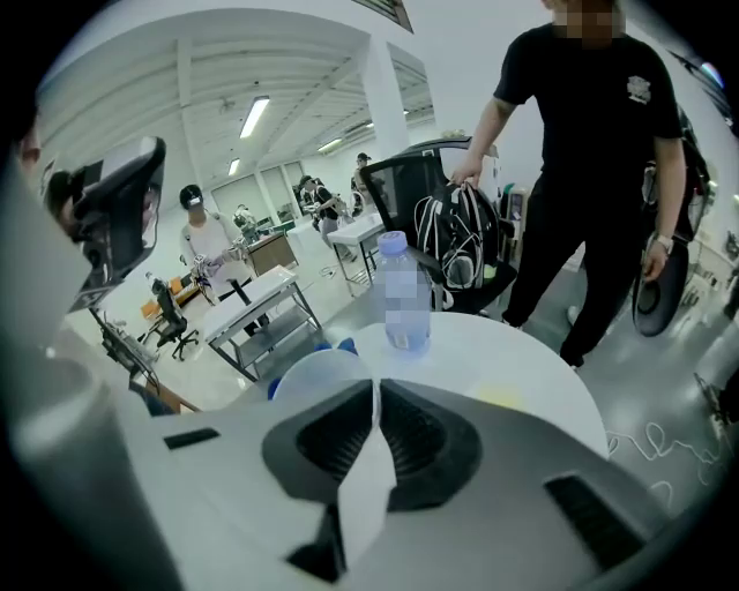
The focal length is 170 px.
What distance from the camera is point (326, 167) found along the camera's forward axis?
4823 millimetres

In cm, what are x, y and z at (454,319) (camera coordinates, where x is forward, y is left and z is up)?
(31.4, -14.8, -5.1)

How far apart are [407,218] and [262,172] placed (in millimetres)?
6085

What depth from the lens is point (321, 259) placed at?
120.41 inches

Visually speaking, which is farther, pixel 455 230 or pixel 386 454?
pixel 455 230

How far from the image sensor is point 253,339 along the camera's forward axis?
45.15 inches

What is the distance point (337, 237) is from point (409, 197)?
0.89 m

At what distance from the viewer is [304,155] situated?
440.8 centimetres

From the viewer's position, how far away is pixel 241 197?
4.11 meters

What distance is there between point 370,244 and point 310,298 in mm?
1120

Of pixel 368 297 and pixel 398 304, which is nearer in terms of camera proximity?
pixel 398 304

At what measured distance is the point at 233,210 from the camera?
4.06 metres

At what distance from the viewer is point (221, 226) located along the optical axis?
103.6 cm

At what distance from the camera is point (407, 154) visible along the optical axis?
92.4 centimetres

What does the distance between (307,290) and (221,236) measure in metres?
1.32

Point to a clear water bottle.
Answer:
(404,293)

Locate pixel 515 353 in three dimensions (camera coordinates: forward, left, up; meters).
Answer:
(0.225, -0.221, -0.097)

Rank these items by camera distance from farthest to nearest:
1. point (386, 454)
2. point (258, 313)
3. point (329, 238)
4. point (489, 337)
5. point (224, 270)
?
point (329, 238) > point (224, 270) > point (258, 313) > point (489, 337) > point (386, 454)

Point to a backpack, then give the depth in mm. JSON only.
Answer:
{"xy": [456, 249], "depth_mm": 538}
